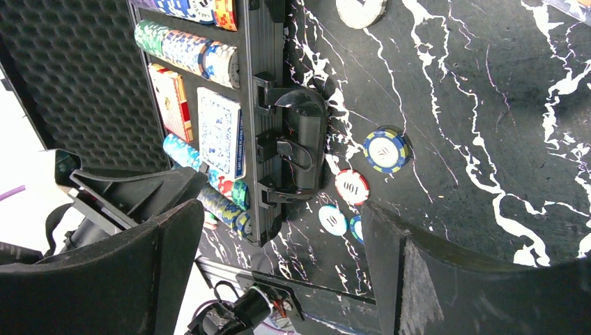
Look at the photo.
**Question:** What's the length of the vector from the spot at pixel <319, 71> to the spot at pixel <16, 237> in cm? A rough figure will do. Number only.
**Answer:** 70

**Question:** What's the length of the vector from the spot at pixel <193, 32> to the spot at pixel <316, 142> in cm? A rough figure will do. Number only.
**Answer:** 16

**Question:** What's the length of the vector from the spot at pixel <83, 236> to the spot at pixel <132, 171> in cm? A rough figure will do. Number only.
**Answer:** 25

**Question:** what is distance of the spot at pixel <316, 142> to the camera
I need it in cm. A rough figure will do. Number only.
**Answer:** 30

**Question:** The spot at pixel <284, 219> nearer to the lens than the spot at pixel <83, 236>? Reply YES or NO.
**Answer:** NO.

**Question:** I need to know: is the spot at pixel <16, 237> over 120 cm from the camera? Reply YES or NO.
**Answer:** NO.

